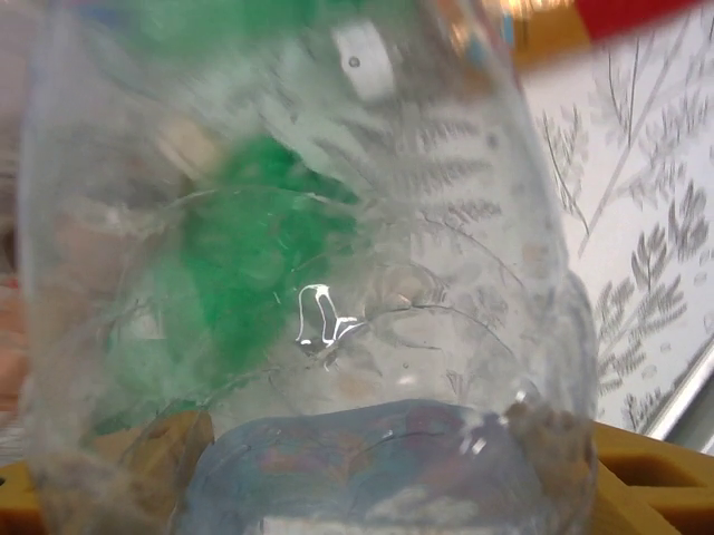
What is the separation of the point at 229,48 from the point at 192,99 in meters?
0.03

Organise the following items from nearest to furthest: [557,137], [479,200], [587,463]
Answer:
[587,463] → [557,137] → [479,200]

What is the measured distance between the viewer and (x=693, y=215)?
0.19 meters

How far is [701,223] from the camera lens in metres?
0.19

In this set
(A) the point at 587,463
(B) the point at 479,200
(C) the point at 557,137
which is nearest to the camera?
(A) the point at 587,463

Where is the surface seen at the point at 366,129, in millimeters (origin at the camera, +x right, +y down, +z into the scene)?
(7, -64, 202)

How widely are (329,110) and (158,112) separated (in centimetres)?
7.5

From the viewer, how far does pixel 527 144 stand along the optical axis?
7.83 inches

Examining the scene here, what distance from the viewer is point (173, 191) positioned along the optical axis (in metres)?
0.19

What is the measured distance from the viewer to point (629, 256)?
0.650ft

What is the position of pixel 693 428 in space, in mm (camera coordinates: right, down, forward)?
(161, 76, 206)

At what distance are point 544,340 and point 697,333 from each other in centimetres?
6.9

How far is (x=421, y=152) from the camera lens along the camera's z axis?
20.5cm

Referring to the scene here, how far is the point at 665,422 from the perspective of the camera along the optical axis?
8.15 inches

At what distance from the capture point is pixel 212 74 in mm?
197

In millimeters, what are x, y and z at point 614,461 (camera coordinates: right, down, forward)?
(42, 31, 70)

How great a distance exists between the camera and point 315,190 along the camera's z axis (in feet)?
0.66

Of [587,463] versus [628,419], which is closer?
[587,463]

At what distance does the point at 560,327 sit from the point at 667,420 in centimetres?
7.0

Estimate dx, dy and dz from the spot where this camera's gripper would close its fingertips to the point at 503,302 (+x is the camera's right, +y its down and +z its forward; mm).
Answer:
(73, -18, 122)

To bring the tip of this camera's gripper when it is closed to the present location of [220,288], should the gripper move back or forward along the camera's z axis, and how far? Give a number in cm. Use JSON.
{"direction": "forward", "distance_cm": 9.0}

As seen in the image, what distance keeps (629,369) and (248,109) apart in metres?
0.22

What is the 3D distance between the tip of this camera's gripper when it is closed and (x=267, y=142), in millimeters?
146

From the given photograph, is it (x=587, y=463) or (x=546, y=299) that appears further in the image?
(x=546, y=299)

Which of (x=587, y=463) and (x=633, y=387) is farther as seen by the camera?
(x=633, y=387)

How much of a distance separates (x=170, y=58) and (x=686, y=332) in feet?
0.87

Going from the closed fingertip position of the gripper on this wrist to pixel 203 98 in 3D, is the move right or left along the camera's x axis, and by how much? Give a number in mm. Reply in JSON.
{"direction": "left", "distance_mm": 69}
